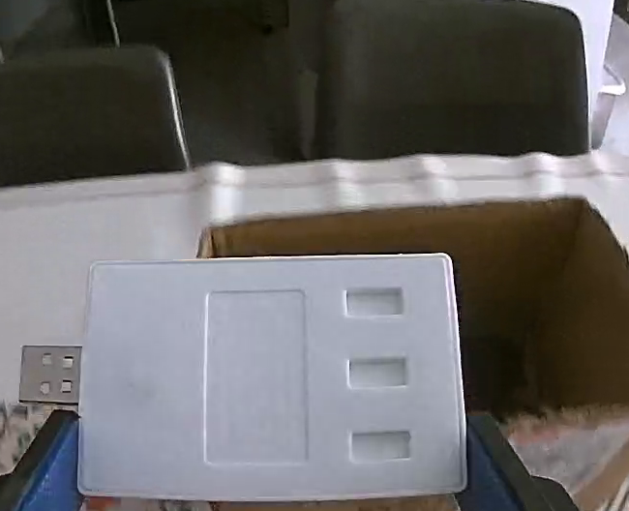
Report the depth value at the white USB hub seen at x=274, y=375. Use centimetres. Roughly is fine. 11cm from the camera.
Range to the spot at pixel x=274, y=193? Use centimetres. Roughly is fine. Approximately 61cm.
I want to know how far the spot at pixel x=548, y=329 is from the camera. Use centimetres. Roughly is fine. Roughly 41cm.
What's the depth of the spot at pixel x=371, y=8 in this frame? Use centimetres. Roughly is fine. 74cm or so.
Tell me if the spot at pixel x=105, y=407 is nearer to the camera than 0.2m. Yes.
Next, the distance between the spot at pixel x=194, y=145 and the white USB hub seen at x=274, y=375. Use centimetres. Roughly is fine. Estimated: 198cm.
